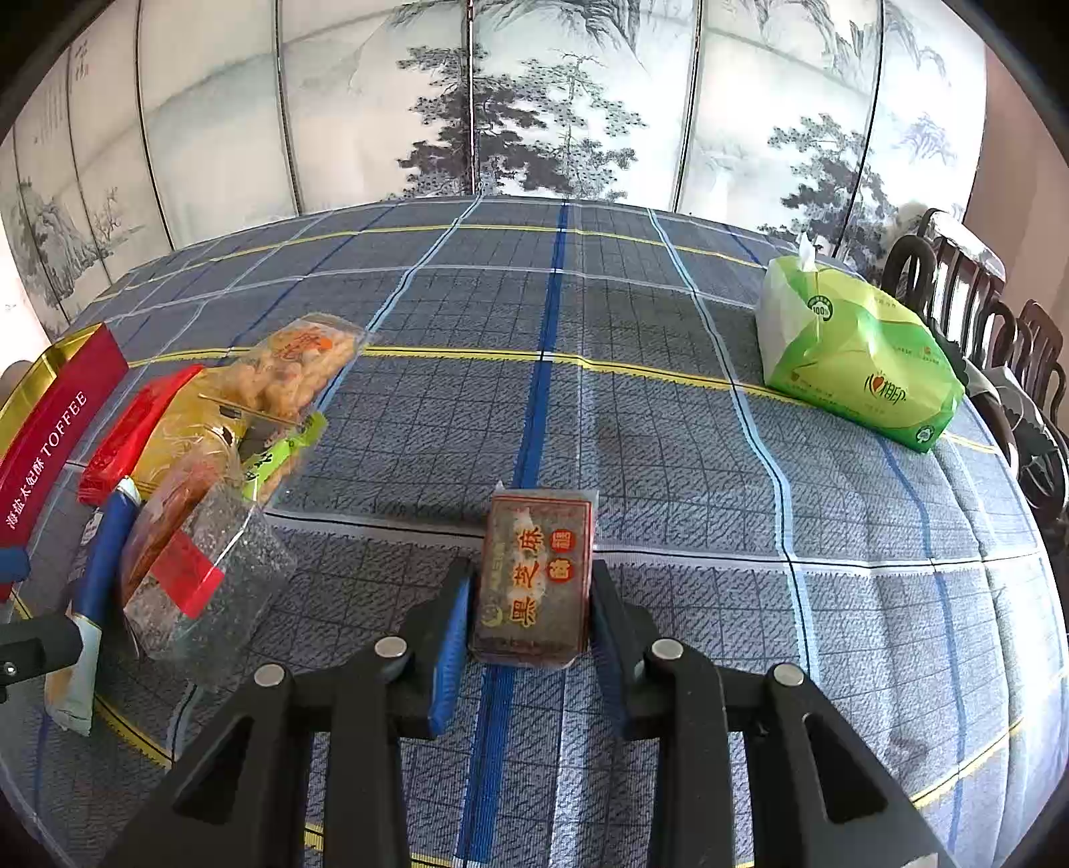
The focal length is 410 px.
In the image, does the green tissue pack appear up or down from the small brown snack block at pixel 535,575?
Up

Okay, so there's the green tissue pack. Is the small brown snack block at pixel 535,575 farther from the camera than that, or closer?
Closer

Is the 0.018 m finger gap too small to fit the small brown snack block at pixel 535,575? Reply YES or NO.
YES

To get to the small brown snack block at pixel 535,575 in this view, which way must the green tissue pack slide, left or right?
Left

